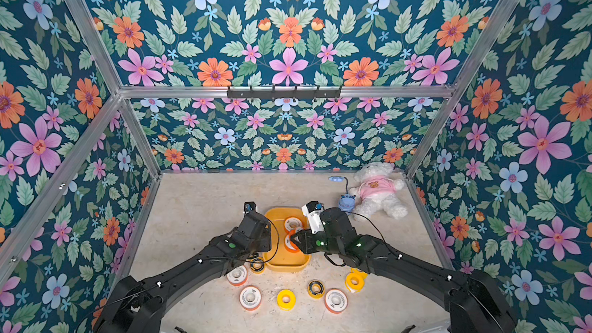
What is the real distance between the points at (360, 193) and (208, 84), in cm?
71.5
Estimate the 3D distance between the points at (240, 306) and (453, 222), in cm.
82.6
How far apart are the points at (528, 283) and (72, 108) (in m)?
1.349
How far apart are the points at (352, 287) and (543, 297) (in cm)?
46.7
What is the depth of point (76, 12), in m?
0.751
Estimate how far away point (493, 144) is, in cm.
81.3
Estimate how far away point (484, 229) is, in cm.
85.9
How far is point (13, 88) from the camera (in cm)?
58.8
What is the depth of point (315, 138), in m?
1.130
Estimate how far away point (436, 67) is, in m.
0.903
